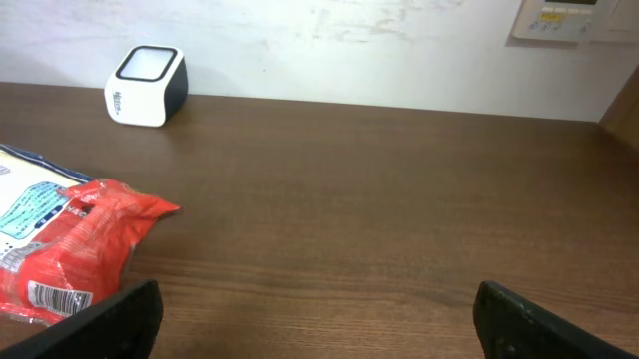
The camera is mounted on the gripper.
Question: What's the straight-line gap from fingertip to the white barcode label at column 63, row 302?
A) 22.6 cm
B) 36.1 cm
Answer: A

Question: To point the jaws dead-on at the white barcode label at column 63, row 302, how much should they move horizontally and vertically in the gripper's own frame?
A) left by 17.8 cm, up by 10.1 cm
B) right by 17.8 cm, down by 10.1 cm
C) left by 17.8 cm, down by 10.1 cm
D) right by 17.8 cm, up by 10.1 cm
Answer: C

